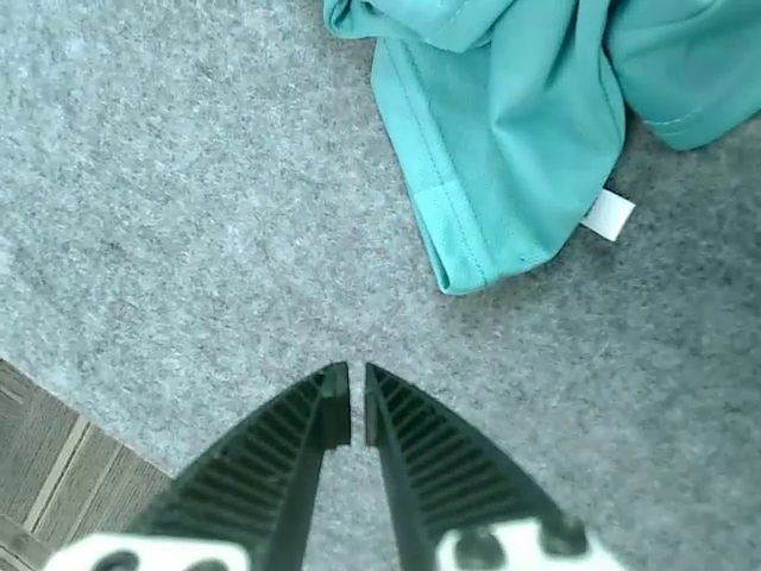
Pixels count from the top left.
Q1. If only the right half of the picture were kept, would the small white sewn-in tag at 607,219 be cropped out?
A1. No.

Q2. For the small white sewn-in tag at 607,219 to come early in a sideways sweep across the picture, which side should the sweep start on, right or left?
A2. Right.

